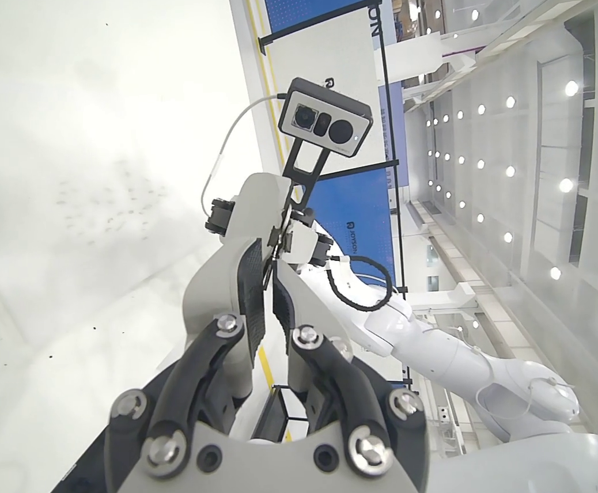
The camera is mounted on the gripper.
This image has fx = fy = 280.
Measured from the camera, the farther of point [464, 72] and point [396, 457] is point [464, 72].
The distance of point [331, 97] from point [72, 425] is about 34.6 centimeters.
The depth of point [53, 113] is 21.8 centimeters.
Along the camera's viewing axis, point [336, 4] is 239.0 centimeters out.
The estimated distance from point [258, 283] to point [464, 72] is 725.8 centimeters.
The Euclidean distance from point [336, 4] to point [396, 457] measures 313.7 centimeters.
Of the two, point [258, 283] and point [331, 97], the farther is point [331, 97].
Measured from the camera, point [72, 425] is 20.7 centimeters away.
